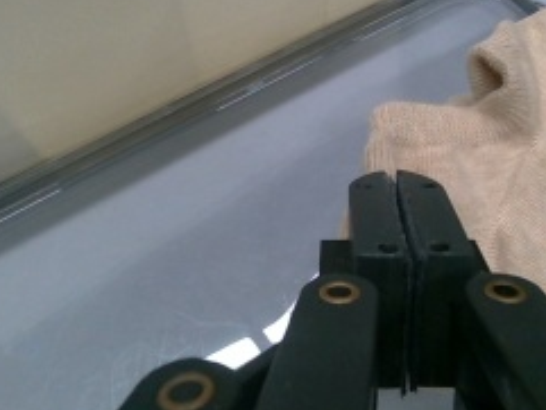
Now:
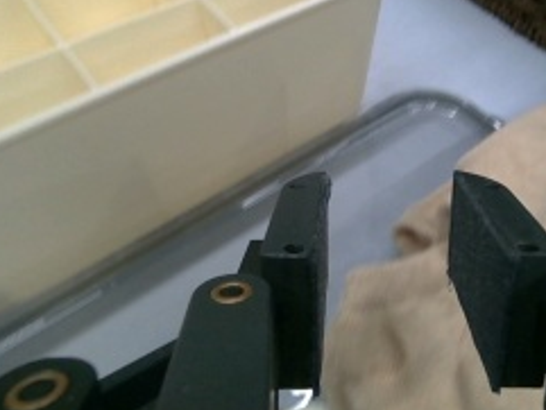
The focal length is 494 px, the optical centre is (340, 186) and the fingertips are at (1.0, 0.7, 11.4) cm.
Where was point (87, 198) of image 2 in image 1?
[122, 40]
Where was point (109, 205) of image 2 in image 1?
[144, 54]
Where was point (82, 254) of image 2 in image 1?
[113, 113]
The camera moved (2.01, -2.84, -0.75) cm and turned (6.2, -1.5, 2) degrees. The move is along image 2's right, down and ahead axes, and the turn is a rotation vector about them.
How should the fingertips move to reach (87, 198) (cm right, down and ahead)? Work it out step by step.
Match in image 1: (122, 40)
Lens distortion: small
Corrected for the turn = (122, 40) rotated by (-6.2, 1.5, -2) degrees = (139, 105)
Shift in y = 105 - 198 = -93 px
Pixels from centre = 105 - 186 = -81 px
Depth = (focal length × move down - pixels from centre × move ahead) / shift = (494 × (-2.84) - (-81) × (-0.75)) / (-93) = (-1402.96 - 60.75) / (-93) = -1463.71 / (-93) = 15.7 cm
Right of the camera = (x - centre x) × depth / focal length = (87 - 340) × 15.7 / 494 = -8.0 cm
Down from the camera = (y - centre y) × depth / focal length = (198 - 186) × 15.7 / 494 = 0.4 cm
Offset = (right, down, depth) - fingertips = (-8.0, 0.4, 15.7) - (1.0, 0.7, 11.4) = (-9.0, -0.3, 4.3) cm
Would the fingertips close on that exact spot? no
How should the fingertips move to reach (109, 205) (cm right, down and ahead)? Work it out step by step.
Match in image 1: (144, 54)
Lens distortion: small
Corrected for the turn = (144, 54) rotated by (-6.2, 1.5, -2) degrees = (159, 117)
Shift in y = 117 - 205 = -88 px
Pixels from centre = 117 - 186 = -69 px
Depth = (focal length × move down - pixels from centre × move ahead) / shift = (494 × (-2.84) - (-69) × (-0.75)) / (-88) = (-1402.96 - 51.75) / (-88) = -1454.71 / (-88) = 16.5 cm
Right of the camera = (x - centre x) × depth / focal length = (109 - 340) × 16.5 / 494 = -7.7 cm
Down from the camera = (y - centre y) × depth / focal length = (205 - 186) × 16.5 / 494 = 0.6 cm
Offset = (right, down, depth) - fingertips = (-7.7, 0.6, 16.5) - (1.0, 0.7, 11.4) = (-8.7, -0.1, 5.1) cm
Would the fingertips close on that exact spot? no
